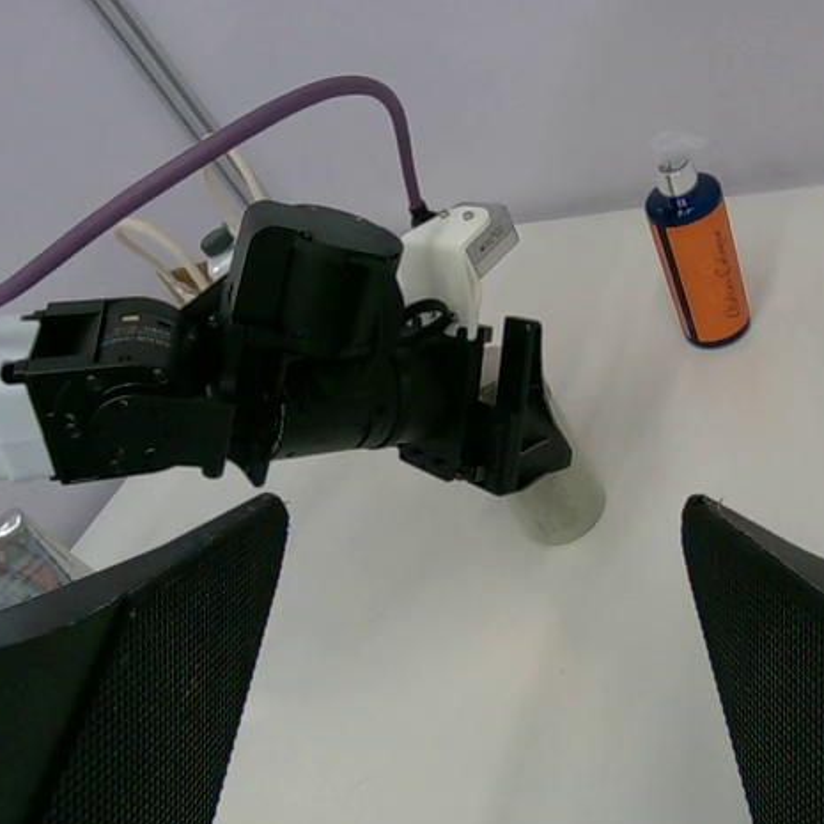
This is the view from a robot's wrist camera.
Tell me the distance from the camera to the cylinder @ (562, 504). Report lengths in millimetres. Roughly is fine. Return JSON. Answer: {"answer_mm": 487}
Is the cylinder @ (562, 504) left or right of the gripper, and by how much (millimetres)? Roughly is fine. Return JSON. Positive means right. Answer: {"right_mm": 52}
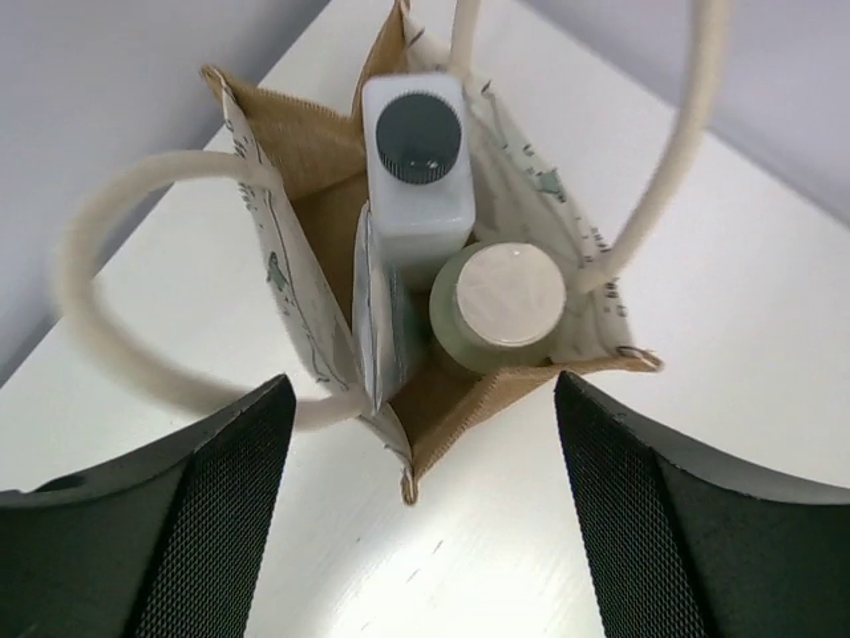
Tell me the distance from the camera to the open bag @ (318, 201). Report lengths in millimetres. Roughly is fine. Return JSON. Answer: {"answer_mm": 377}
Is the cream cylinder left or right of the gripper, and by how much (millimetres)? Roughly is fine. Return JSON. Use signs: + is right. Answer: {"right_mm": 35}
